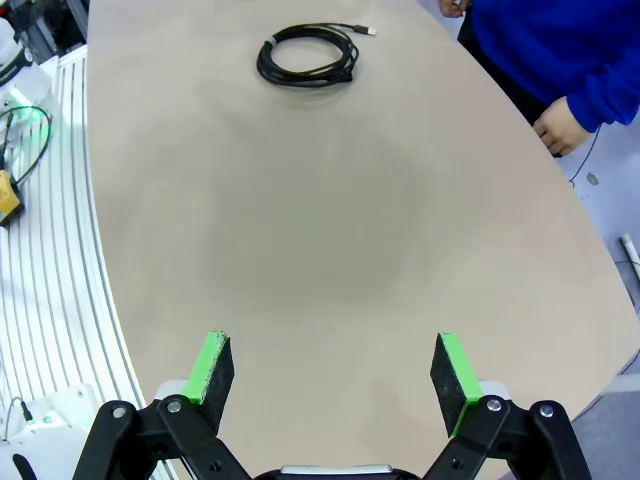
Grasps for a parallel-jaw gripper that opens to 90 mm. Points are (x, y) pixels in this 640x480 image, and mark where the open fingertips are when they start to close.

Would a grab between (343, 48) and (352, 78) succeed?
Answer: No

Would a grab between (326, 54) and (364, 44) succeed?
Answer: Yes

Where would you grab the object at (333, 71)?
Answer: [[333, 53], [364, 55]]

